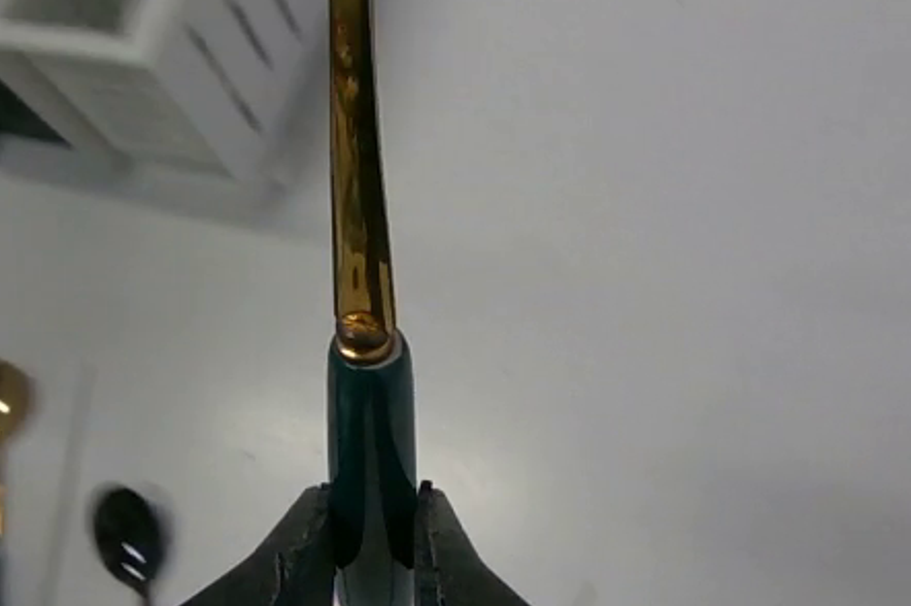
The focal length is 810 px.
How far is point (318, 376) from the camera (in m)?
0.420
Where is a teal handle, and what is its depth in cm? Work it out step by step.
Position in the image: (372, 398)
Edges: (331, 484), (415, 482)
Size in the image = sqrt((415 - 331)^2 + (484 - 482)^2) = 84 px
True size ≈ 1.4 cm
Distance = focal length * true size / size in the image = 810 * 1.4 / 84 = 13.5 cm
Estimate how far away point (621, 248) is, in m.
0.401
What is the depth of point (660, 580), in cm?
35.7
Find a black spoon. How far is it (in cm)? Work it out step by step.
Position in the image: (132, 539)
Edges: (115, 487), (152, 597)
Size in the image = sqrt((152 - 115)^2 + (597 - 487)^2) = 116 px
True size ≈ 5.9 cm
Distance = focal length * true size / size in the image = 810 * 5.9 / 116 = 41.2 cm
